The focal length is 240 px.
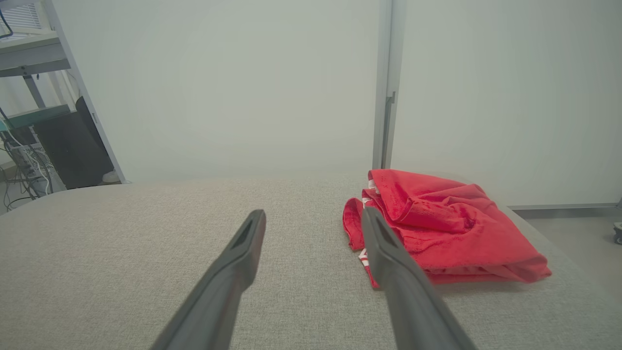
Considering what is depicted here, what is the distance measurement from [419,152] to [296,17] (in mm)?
598

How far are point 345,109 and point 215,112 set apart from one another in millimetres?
455

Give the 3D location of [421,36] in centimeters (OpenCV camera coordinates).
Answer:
(33.0, -47.1, 70.4)

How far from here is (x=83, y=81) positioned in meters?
0.796

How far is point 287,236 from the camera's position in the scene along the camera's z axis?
1.120ft

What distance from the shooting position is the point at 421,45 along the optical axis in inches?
28.16

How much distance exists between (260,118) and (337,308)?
2.408ft

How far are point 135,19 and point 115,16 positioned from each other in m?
0.063

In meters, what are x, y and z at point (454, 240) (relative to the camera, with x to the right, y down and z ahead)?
(0.153, 0.051, 0.252)

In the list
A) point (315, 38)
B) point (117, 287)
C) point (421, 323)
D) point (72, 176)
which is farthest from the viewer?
point (72, 176)

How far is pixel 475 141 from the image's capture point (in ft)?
2.733

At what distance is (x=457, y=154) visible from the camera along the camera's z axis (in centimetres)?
85.9

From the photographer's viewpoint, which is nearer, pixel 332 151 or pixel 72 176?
pixel 332 151

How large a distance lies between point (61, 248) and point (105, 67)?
69.8cm

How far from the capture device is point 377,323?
22.9 cm

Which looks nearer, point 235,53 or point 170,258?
point 170,258

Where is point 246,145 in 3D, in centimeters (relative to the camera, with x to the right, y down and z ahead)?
(-23.8, -17.7, 88.0)

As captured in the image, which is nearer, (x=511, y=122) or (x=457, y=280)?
(x=457, y=280)

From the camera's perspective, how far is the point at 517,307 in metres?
0.234

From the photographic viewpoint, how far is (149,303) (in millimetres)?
272

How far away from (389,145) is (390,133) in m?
0.044

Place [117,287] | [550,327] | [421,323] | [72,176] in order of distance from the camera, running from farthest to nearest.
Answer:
[72,176]
[117,287]
[550,327]
[421,323]

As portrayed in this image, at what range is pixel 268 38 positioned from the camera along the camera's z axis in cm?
73.3
